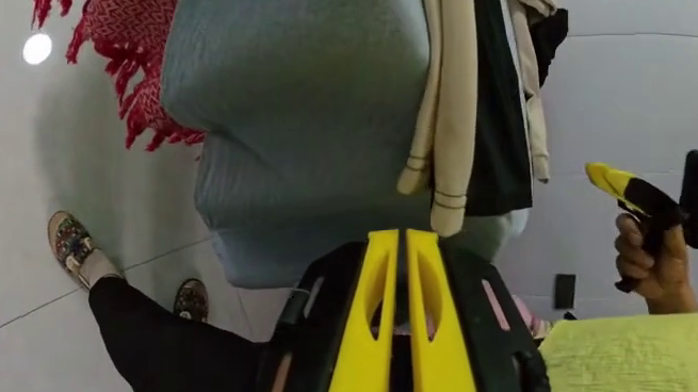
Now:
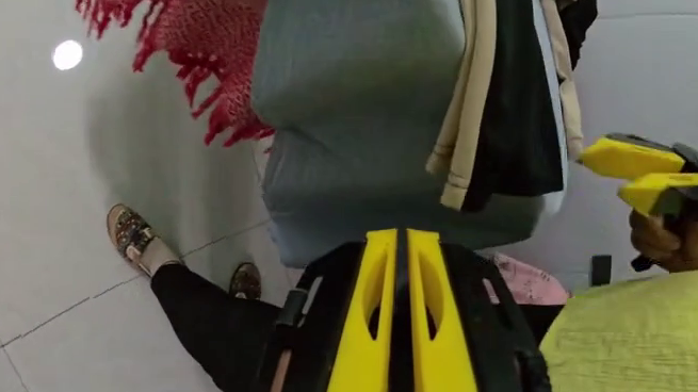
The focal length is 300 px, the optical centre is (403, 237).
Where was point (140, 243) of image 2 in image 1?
[79, 253]
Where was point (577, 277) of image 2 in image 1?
[539, 298]
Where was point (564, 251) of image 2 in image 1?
[526, 271]
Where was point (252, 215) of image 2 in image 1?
[199, 229]
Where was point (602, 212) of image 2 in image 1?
[567, 231]
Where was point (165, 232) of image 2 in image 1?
[106, 244]
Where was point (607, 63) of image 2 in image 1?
[575, 82]
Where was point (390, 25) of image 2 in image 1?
out of view
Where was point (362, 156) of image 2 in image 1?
[296, 166]
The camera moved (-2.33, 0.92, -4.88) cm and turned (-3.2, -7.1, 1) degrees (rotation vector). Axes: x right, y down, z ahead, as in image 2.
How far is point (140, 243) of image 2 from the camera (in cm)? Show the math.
In image 1: (79, 253)
Lens distortion: too large to triangulate
Depth by eye ~ 56.4 cm
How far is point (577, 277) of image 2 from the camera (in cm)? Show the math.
In image 1: (539, 298)
Lens distortion: too large to triangulate
Depth by eye ~ 132.0 cm
